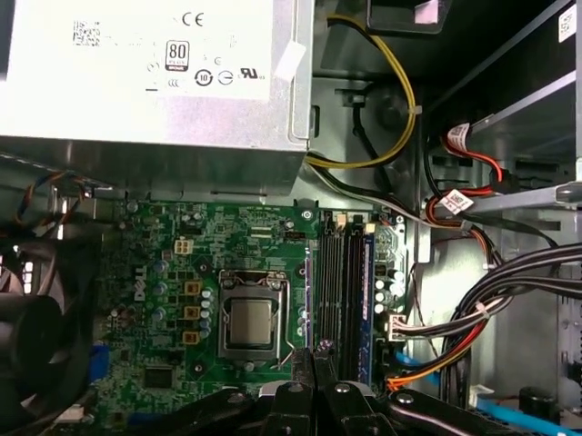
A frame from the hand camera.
**Question:** I want to know how far the power supply near <146, 82> is from the camera. Use millimeters. Digits only.
**Answer:** 135

**Question:** Which lies at a shorter distance from the camera: the processor near <250, 323> or pixel <222, 72>?
**Answer:** pixel <222, 72>

**Question:** Let me know whether the motherboard near <163, 272> is farther from the camera than 660 millimetres.
**Answer:** nope

